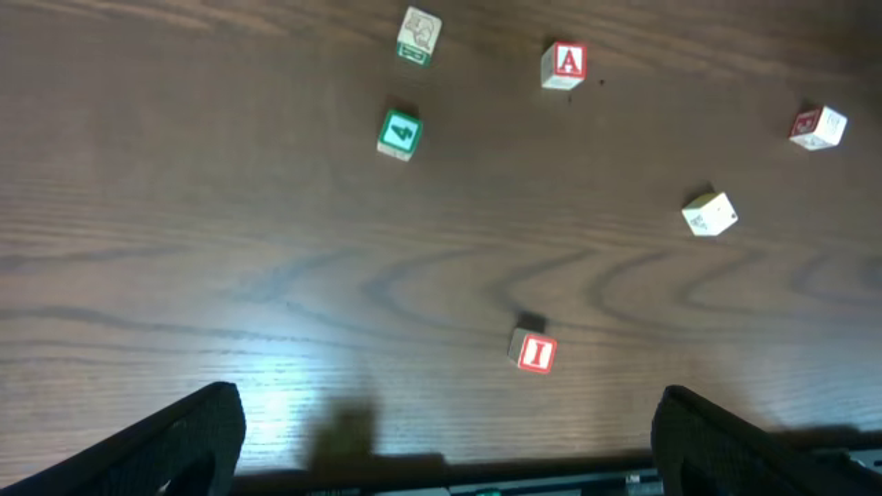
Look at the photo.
<question>Is the green block at (408, 53) less than 0.2 metres from the gripper's fingertips? (yes/no)</question>
<answer>no</answer>
<question>Are the gripper and the cube at (421, 26) aligned to within 0.033 metres? (yes/no)</question>
<answer>no</answer>
<question>The cube at (421, 26): how far in front of the fingers, along the direction the hand points? Reply in plain English.</question>
<answer>0.338 metres in the pointing direction.</answer>
